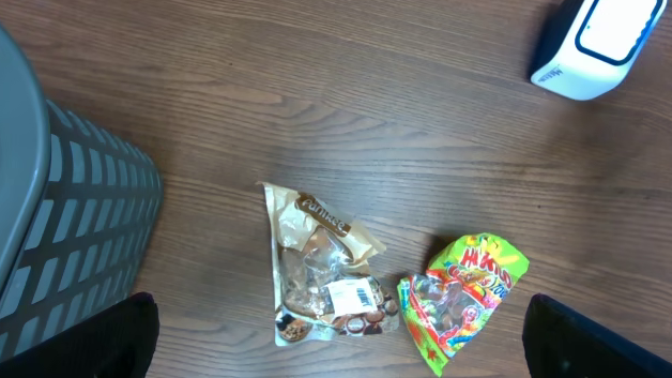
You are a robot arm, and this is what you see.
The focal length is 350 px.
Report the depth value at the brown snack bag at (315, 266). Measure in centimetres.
About 39cm.
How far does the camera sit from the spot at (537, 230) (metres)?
Around 0.45m.
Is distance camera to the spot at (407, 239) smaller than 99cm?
yes
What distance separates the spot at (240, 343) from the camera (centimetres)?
It's 42cm away.
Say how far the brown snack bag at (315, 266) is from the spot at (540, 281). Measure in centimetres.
Roughly 30cm in a straight line.
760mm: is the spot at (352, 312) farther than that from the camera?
no
